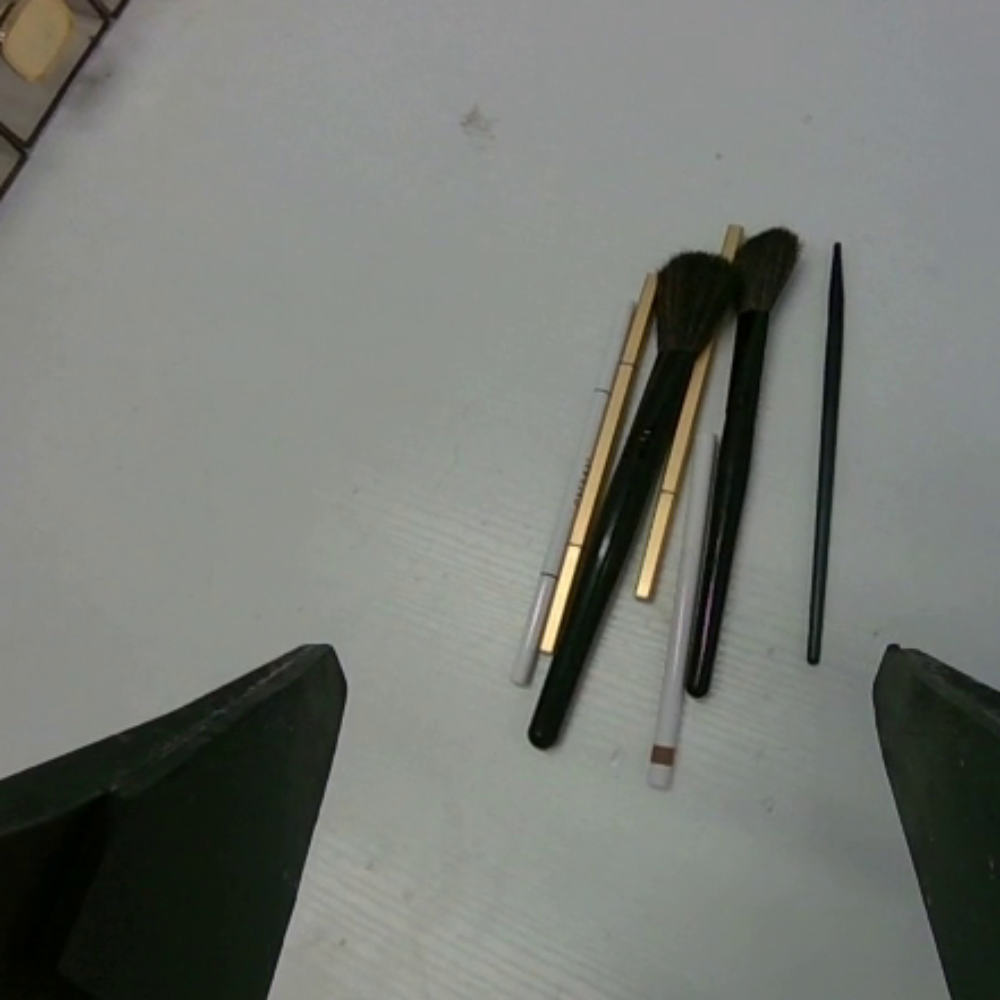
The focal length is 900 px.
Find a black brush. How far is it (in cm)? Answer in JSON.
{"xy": [769, 255], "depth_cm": 32.9}
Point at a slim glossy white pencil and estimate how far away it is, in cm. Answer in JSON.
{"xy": [704, 454], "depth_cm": 32.5}
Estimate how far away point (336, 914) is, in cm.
30.3
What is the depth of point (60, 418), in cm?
37.4
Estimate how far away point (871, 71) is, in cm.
36.1
